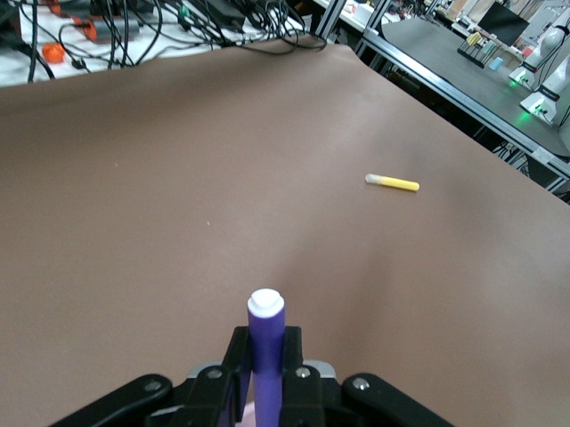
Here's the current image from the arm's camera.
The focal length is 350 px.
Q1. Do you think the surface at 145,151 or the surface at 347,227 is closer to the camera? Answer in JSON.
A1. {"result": "surface at 145,151"}

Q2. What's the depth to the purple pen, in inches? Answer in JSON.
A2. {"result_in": 5.6}

